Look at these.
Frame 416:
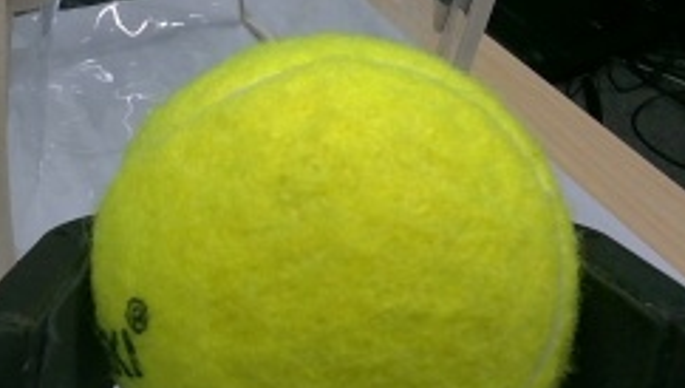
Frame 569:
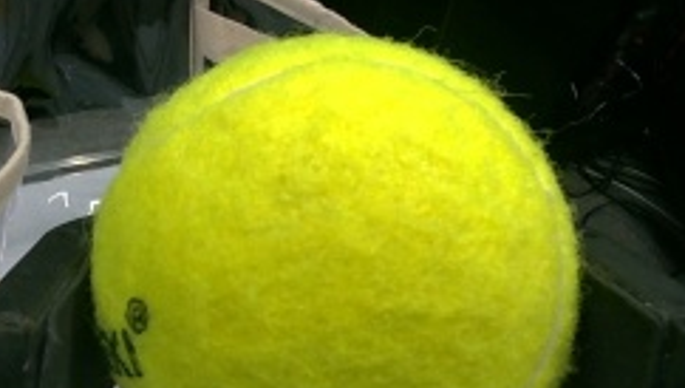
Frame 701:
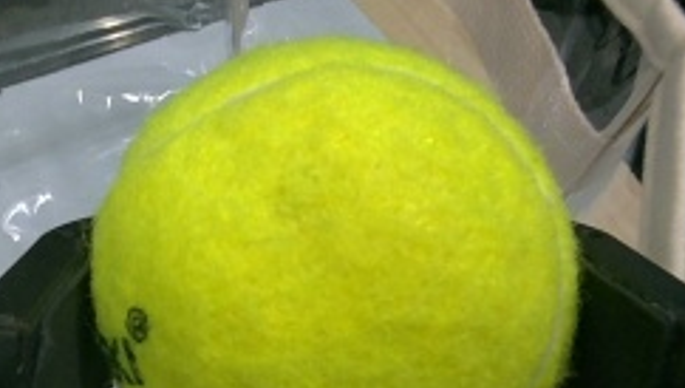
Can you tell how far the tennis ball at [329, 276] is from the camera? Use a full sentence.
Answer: The image puts the tennis ball at [329, 276] at a depth of 6.5 cm.
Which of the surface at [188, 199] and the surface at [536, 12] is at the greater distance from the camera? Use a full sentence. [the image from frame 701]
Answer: Given the surface at [188, 199] and the surface at [536, 12], the farther one from the lens is the surface at [536, 12].
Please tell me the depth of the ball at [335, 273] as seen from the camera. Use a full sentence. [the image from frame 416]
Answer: The depth of the ball at [335, 273] is 6.3 cm.
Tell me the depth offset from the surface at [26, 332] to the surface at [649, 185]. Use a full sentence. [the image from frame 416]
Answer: Subtracting the depth of the surface at [26, 332] from that of the surface at [649, 185] gives 39.8 cm.
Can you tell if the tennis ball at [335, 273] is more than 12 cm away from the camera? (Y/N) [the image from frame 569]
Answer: N.
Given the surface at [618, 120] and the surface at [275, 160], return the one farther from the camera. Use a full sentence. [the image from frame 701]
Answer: Measured from the camera, the farther of the surface at [618, 120] and the surface at [275, 160] is the surface at [618, 120].
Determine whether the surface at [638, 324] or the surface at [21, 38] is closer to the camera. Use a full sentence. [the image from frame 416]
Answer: Of the surface at [21, 38] and the surface at [638, 324], the one nearer the lens is the surface at [638, 324].
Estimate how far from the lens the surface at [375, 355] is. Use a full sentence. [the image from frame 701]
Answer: The surface at [375, 355] appears at a camera distance of 6.6 cm.
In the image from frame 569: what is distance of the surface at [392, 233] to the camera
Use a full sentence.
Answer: The depth at the surface at [392, 233] is 6.4 cm.
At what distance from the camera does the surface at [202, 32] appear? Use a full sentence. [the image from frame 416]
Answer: The surface at [202, 32] has a depth from the camera of 45.1 cm.
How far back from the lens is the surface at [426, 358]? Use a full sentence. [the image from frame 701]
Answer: Relative to the camera, the surface at [426, 358] sits at a depth of 6.7 cm.
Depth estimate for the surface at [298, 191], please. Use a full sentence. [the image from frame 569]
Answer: Judging by eye, the surface at [298, 191] is 6.4 cm from the camera.
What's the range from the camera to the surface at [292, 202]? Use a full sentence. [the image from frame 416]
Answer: From the lens, the surface at [292, 202] is about 6.4 cm away.
